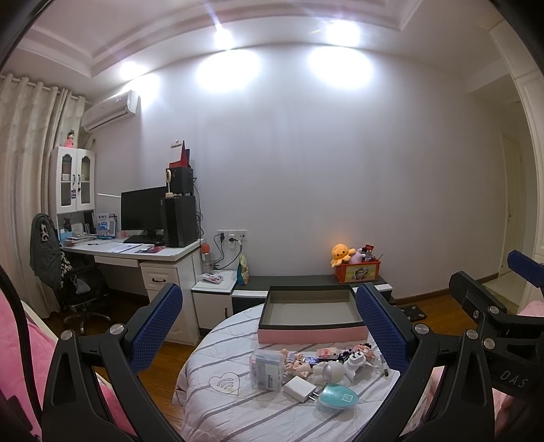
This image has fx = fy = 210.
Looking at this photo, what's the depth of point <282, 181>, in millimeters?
1591 mm

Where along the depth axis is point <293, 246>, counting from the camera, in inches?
64.6 in

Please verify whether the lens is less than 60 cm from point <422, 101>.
no

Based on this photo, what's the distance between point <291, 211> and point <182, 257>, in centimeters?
87.2 cm

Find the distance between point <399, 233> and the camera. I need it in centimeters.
156.0 cm

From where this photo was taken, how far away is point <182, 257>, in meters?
1.307 m

